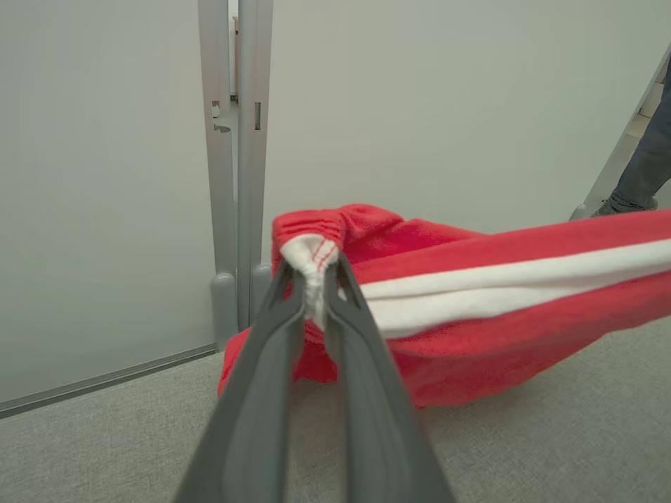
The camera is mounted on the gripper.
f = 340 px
Q1. Nearer to camera: the spot at pixel (41,435), or the grey partition seen at (31,210)?
A1. the spot at pixel (41,435)

Q2. closer one? the spot at pixel (92,175) / the spot at pixel (611,185)
A2. the spot at pixel (92,175)

Q3. checking depth order, the spot at pixel (397,100) or the spot at pixel (8,51) nearer the camera?
A3. the spot at pixel (8,51)

Q4. depth from camera for the spot at pixel (240,300)
I need it in meters.
A4. 0.568 metres

Q5. Determine the distance from the spot at pixel (397,100) to the grey partition seen at (31,210). I need it in meters.
A5. 0.496 metres

Q6. Could you estimate how far the spot at pixel (633,46) is from the camera, in meters?
A6. 0.671 metres

Q7. How far is the spot at pixel (92,175) located from the spot at pixel (611,185), in meters?
A7. 1.153 metres

